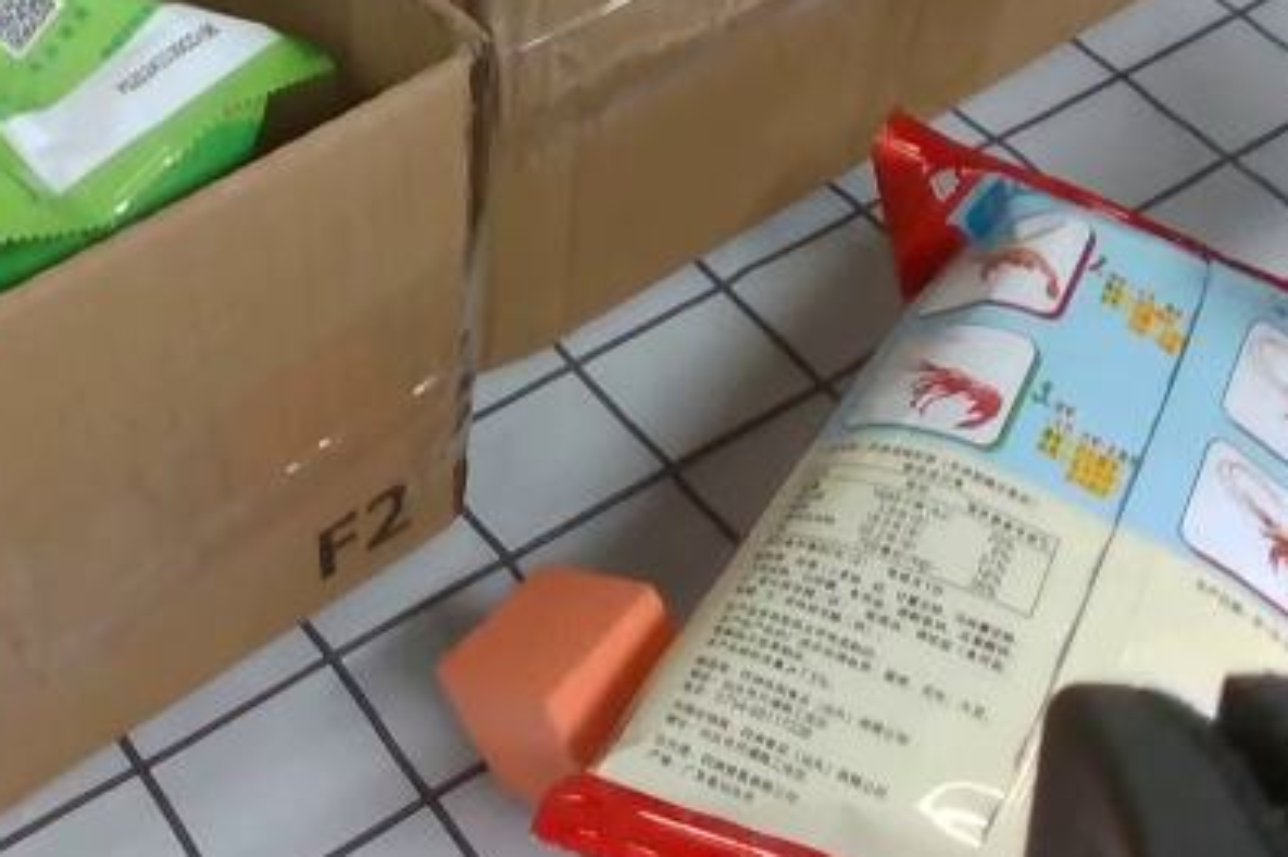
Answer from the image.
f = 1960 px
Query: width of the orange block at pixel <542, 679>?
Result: About 5.0 cm, judging by the image.
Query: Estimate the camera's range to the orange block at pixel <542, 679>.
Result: Somewhere near 40.2 cm.
